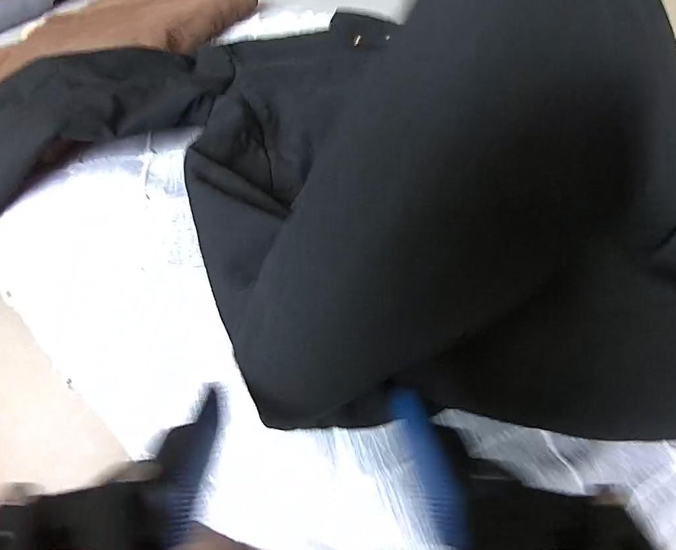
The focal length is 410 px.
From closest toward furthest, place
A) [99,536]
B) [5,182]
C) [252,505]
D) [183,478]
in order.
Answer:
[99,536]
[183,478]
[252,505]
[5,182]

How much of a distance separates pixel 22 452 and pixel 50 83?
0.58 metres

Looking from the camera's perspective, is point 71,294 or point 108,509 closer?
point 108,509

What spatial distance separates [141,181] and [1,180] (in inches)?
5.02

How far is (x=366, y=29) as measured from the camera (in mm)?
529

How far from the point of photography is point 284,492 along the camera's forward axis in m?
0.18

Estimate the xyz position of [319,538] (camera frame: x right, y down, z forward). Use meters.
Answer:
(-0.008, 0.129, 0.171)

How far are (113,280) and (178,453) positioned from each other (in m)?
0.19

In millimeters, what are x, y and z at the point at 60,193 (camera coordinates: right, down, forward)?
(-226, -70, 275)

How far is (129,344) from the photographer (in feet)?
0.70

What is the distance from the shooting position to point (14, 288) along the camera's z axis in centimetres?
24.7

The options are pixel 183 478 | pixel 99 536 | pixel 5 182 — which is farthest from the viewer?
pixel 5 182

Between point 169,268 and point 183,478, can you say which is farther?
point 169,268

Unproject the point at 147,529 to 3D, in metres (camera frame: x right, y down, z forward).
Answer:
(-0.037, 0.049, 0.062)

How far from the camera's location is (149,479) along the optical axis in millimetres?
70

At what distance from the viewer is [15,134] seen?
24.8 cm

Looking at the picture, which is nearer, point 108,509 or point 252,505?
point 108,509

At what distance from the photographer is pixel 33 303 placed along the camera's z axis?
23.4 cm

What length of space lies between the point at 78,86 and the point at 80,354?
230mm

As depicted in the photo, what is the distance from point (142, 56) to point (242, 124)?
0.17 meters

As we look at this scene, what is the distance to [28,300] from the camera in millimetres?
238

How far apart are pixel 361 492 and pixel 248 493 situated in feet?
0.19

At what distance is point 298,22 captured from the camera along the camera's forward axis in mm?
606
